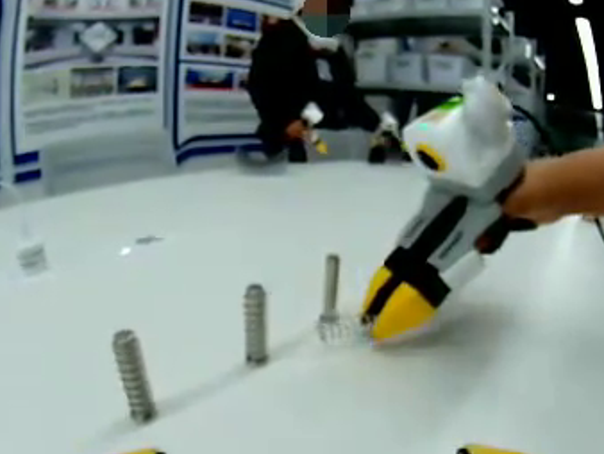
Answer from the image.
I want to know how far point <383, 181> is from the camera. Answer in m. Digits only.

1.116

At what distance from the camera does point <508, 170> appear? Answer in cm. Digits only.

23.9

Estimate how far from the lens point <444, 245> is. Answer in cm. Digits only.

26.2

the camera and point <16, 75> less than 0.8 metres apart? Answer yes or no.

No

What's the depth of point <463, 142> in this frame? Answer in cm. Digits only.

23.5

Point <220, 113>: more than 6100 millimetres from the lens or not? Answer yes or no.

No

